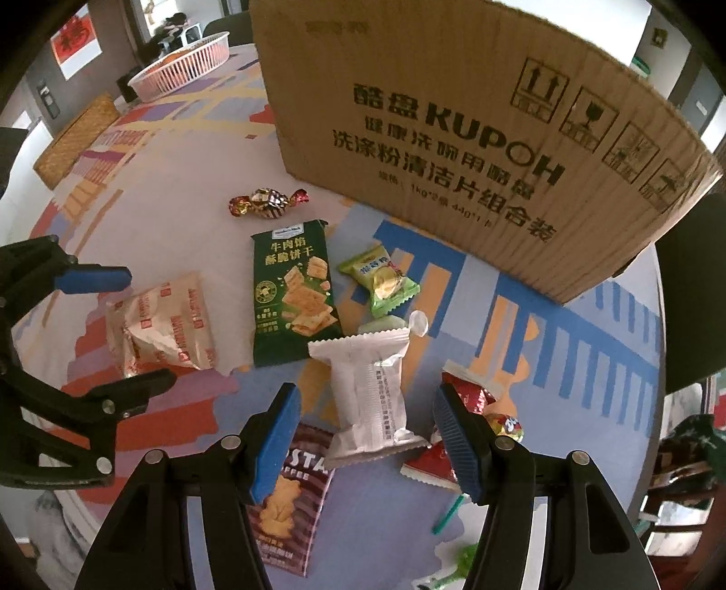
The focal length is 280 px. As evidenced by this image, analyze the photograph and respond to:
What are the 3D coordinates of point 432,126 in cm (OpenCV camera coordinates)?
(2.9, -8.4, 10.4)

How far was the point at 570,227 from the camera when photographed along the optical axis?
0.105 metres

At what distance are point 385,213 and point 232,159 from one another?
162 mm

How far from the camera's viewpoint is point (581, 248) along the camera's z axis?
110 mm

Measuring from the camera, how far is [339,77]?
3.87 inches

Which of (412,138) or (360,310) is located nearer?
(412,138)

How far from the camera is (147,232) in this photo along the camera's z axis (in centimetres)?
18.6

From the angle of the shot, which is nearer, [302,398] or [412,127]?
[412,127]

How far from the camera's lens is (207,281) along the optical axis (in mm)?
168

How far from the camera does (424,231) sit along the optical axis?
0.594ft

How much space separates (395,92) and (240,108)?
0.940 ft

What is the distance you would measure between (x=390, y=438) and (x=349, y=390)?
0.028 metres

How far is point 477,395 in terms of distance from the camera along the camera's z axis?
0.412ft

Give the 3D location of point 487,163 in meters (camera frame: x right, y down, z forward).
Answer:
(0.055, -0.068, 0.106)

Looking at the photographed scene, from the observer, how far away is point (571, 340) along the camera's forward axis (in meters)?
0.154

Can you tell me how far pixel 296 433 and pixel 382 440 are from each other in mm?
49

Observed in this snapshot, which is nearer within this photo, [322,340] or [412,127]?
[412,127]

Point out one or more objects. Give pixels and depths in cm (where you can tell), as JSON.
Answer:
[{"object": "white wrapped snack", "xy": [369, 394], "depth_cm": 11.8}, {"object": "pink slatted basket", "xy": [186, 69]}, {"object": "red packet", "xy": [471, 400]}, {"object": "woven mat", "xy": [76, 140]}]
